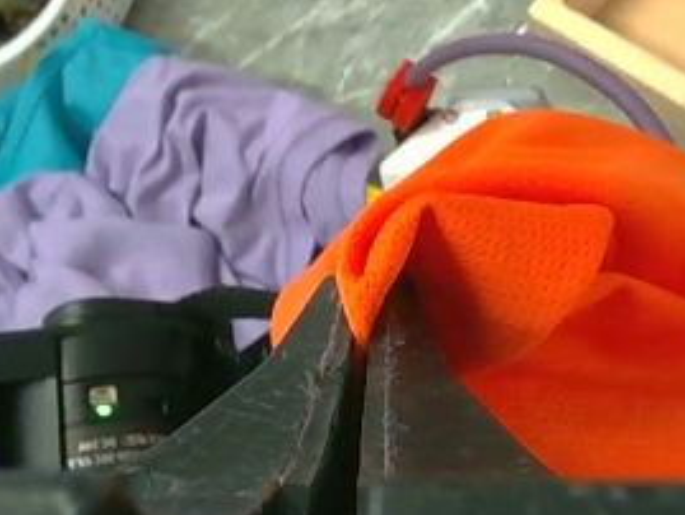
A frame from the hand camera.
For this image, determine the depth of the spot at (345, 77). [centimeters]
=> Around 64.7 cm.
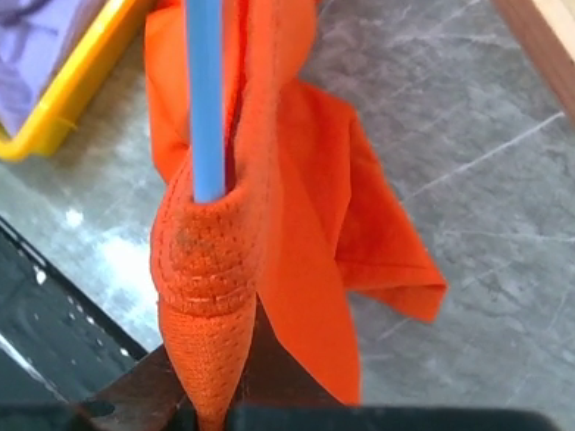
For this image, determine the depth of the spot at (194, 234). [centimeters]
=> Around 7.6 cm.
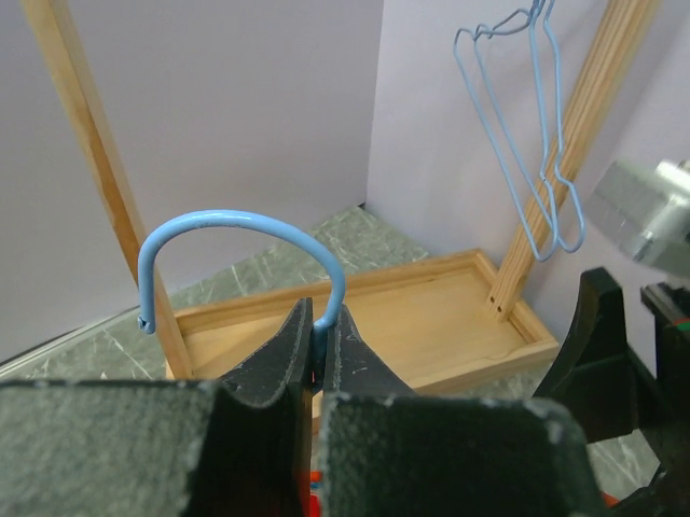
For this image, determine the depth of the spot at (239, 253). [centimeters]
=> Around 82.3 cm.
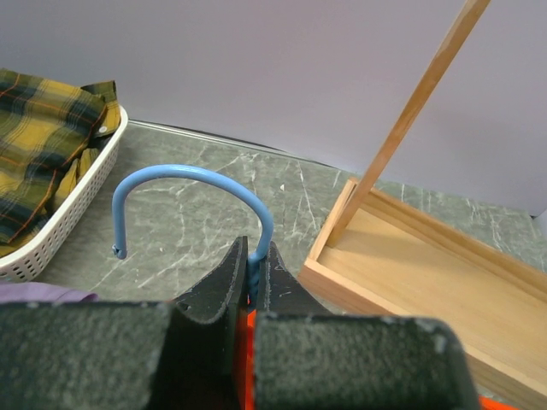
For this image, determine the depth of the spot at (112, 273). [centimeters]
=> Around 44.0 cm.
